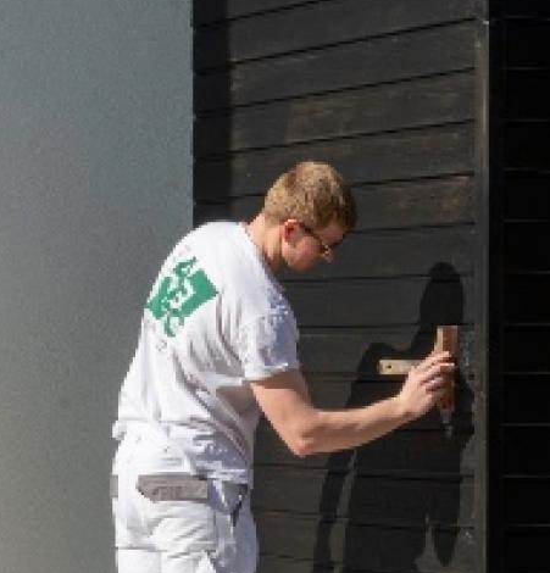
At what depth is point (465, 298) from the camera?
246 inches

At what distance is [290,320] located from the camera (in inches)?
246

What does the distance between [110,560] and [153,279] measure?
755 millimetres

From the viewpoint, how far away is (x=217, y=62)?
23.6ft

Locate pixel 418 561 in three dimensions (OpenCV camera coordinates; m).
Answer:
(0.34, 0.65, 6.43)

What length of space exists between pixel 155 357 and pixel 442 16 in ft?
3.42

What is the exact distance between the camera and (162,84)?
23.8ft

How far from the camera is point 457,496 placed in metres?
6.30

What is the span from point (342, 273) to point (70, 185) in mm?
861

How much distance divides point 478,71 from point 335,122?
2.00ft

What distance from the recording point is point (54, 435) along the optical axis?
7.12 meters

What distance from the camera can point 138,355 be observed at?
6.42 metres

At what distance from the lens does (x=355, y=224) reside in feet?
21.3

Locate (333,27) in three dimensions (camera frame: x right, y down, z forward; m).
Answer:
(0.15, -0.64, 6.72)

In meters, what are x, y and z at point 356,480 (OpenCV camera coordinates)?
(0.20, 0.48, 6.68)

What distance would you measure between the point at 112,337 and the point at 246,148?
2.07ft

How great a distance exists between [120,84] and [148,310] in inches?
39.9

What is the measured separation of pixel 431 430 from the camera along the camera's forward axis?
6.40 meters
